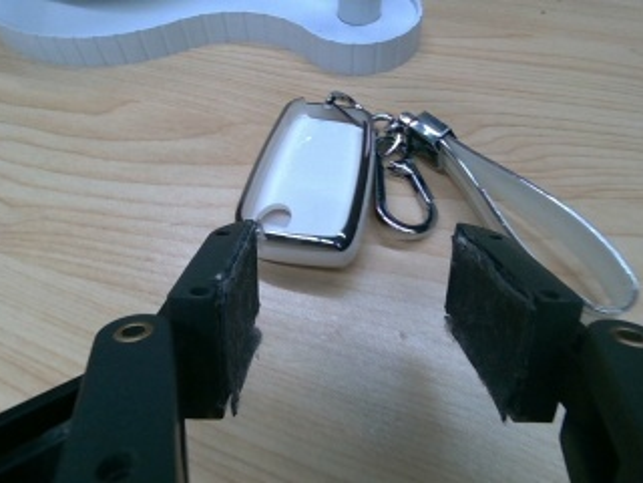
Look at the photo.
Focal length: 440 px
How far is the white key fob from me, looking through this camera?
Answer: Close to 14.4 cm.
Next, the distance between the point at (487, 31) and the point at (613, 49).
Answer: Around 5.7 cm, point to point.
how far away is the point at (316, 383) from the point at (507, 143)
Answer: roughly 11.8 cm
